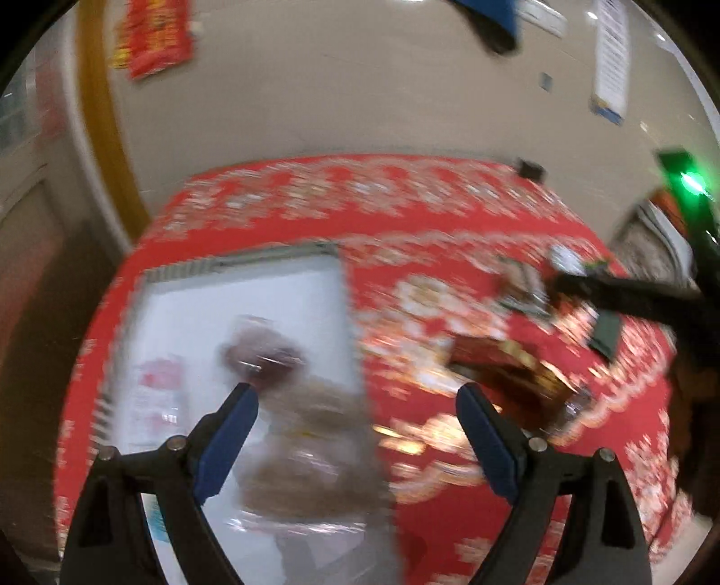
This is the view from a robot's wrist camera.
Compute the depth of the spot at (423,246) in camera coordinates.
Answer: 0.32 metres
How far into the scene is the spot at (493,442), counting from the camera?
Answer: 0.07 metres
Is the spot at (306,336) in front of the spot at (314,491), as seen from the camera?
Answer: no
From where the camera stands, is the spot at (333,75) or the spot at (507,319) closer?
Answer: the spot at (507,319)
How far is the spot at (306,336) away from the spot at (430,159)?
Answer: 0.50 metres
